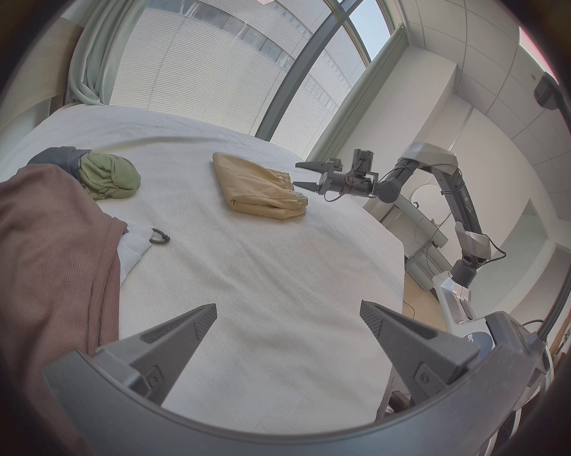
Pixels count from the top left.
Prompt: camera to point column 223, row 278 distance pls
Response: I'd say 0.19 m.

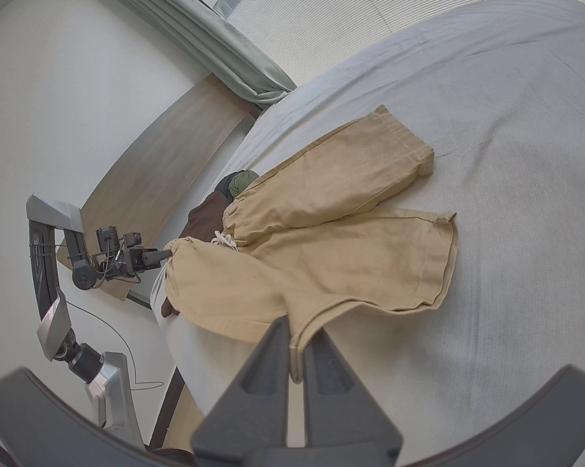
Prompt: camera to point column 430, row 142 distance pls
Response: I'd say 0.22 m.

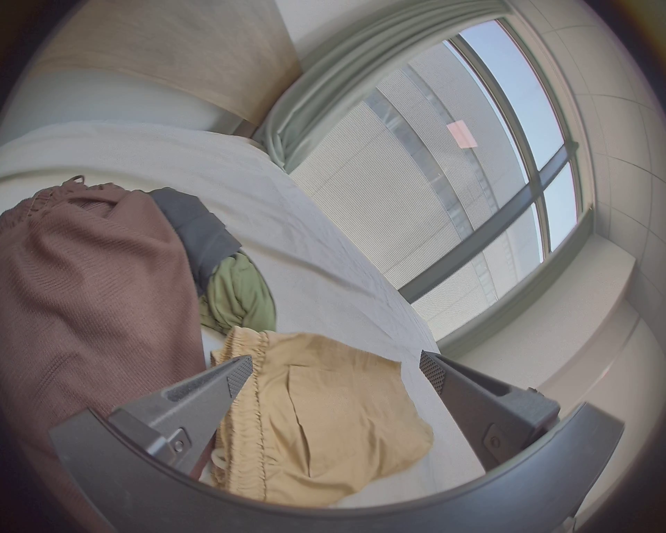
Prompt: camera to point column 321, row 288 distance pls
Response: I'd say 0.43 m.

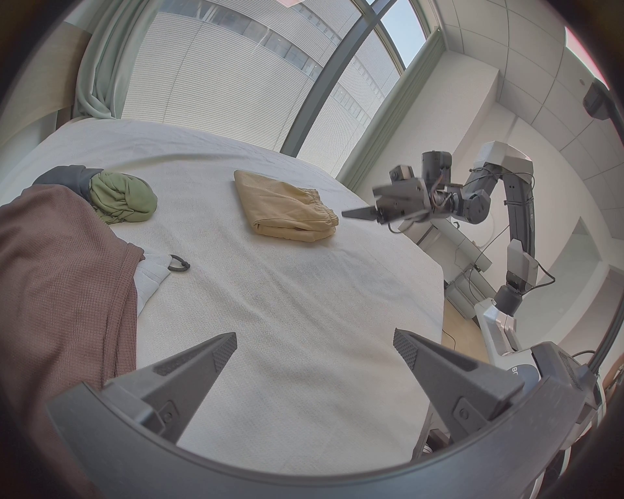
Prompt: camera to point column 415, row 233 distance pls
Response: I'd say 2.30 m.

